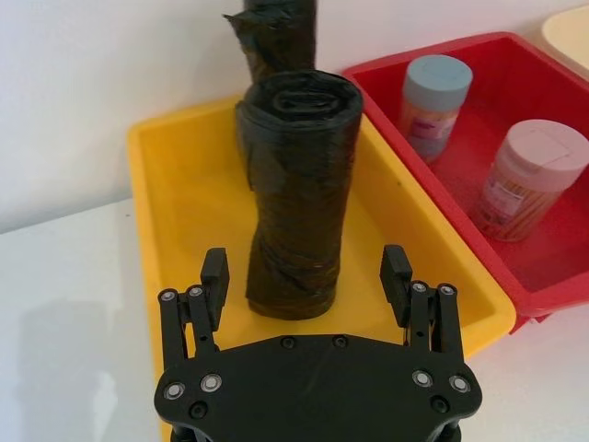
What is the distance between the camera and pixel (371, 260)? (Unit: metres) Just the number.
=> 0.285
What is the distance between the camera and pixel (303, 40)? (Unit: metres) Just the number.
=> 0.212
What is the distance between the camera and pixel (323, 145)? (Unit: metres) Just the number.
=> 0.137
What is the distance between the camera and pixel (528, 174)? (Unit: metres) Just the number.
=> 0.234
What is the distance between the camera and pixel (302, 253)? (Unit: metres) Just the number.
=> 0.196
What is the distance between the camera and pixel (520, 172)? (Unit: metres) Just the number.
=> 0.237
